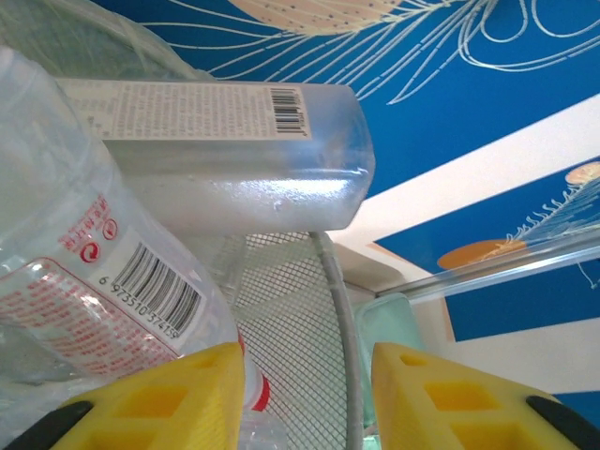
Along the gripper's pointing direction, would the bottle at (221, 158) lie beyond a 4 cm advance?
yes

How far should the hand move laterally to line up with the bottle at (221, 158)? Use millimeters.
That's 31 mm to the left.

